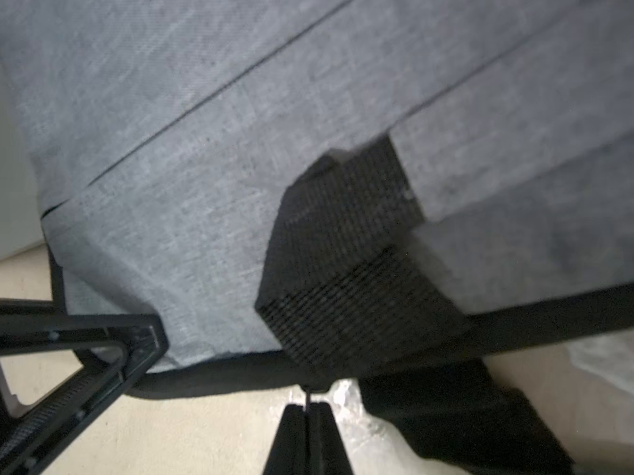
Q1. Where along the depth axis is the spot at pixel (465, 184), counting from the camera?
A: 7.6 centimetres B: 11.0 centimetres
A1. A: 7.6 centimetres

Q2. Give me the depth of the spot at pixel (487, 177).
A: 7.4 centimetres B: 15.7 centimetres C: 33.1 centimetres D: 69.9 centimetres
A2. A: 7.4 centimetres

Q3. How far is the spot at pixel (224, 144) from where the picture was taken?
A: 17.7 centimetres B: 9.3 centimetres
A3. B: 9.3 centimetres

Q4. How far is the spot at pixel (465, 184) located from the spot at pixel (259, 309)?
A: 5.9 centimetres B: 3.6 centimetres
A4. A: 5.9 centimetres

